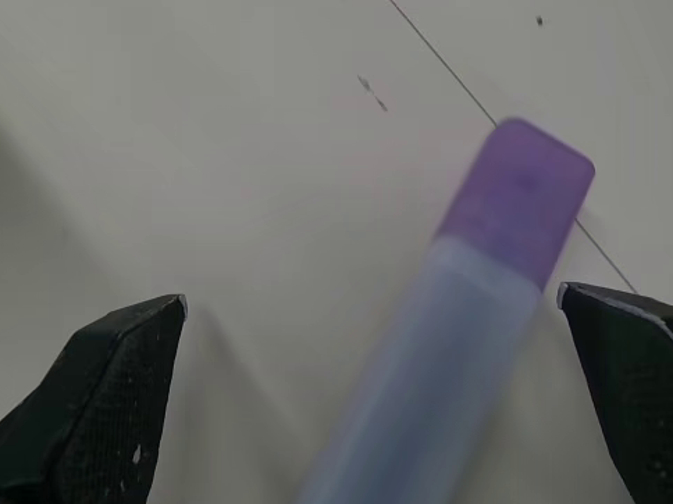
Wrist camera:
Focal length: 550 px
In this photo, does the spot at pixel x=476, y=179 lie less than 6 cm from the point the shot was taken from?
no
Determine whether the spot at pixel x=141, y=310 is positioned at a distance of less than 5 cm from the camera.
no
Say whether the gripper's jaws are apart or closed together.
Apart
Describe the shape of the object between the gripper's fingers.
Long and straight, with a blunt end
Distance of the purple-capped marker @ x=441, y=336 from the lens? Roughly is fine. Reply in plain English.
The distance from the camera to the purple-capped marker @ x=441, y=336 is 10 cm.
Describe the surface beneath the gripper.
A plain, whitish surface with a thin dark line
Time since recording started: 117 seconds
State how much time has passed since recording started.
117 seconds have passed since recording started.
